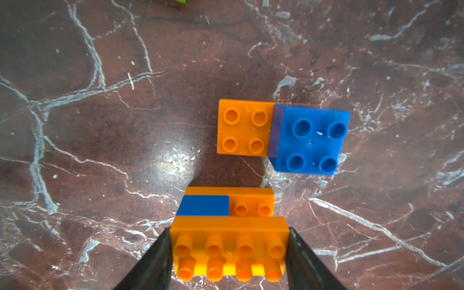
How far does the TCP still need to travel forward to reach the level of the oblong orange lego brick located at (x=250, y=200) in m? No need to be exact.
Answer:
roughly 0.02 m
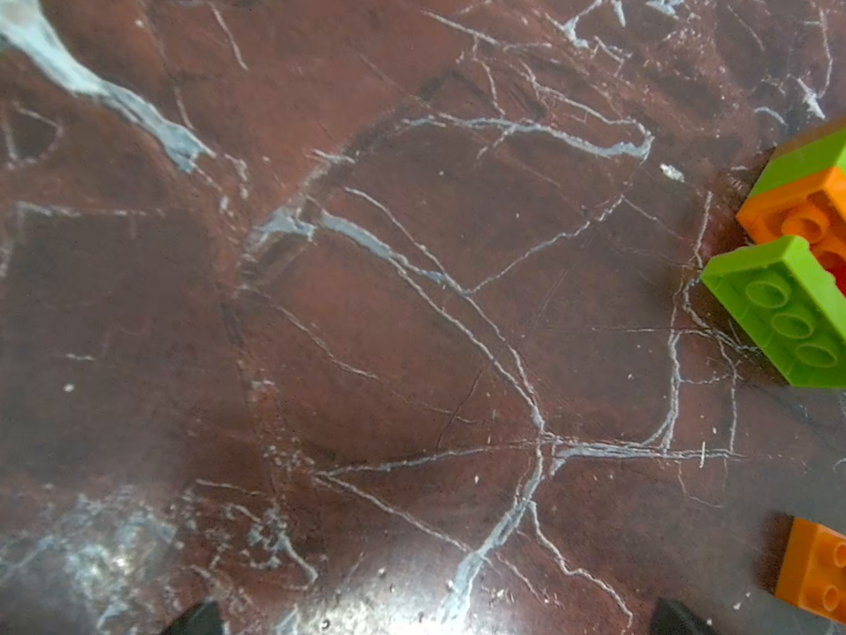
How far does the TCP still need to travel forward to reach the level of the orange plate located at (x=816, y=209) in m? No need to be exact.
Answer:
roughly 0.10 m
